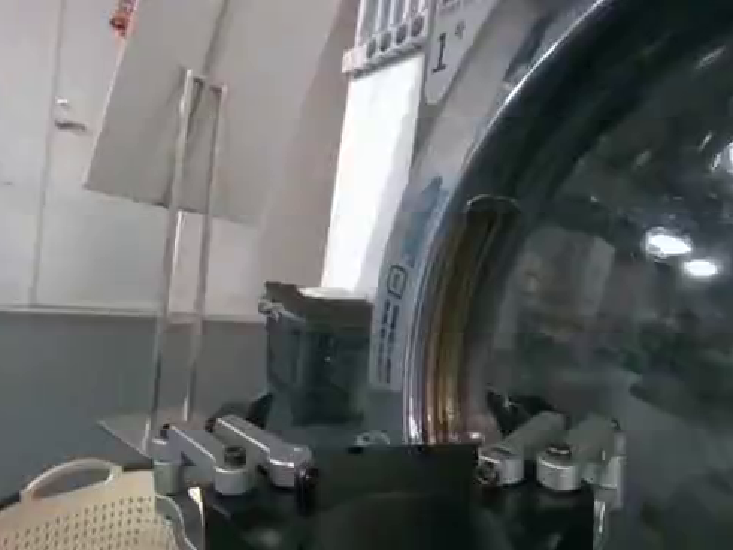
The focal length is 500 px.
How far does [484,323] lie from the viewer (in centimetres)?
34.6

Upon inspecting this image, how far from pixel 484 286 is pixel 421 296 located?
0.05 m

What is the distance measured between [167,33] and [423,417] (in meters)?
0.84

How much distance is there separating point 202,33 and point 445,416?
0.84 m

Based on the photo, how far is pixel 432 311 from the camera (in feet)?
1.09

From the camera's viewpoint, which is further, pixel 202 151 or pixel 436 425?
pixel 202 151

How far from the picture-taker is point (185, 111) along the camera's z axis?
36.19 inches

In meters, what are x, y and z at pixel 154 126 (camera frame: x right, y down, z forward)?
(-0.394, -0.275, 0.913)

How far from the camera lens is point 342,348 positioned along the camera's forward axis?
1.56m

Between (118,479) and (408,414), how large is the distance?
506 millimetres

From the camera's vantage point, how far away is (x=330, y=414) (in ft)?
5.18

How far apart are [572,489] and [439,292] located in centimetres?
19.9

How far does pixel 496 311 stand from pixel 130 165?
812mm

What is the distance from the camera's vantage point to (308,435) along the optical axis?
1481 mm

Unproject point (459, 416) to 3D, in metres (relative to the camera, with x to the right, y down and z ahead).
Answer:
(0.064, 0.098, 0.341)

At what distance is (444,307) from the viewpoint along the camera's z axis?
13.16 inches

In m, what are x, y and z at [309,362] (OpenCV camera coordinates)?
(-0.176, 0.270, 1.522)

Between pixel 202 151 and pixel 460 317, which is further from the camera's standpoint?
pixel 202 151

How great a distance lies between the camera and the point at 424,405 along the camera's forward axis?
1.095ft

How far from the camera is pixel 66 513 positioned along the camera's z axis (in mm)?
596
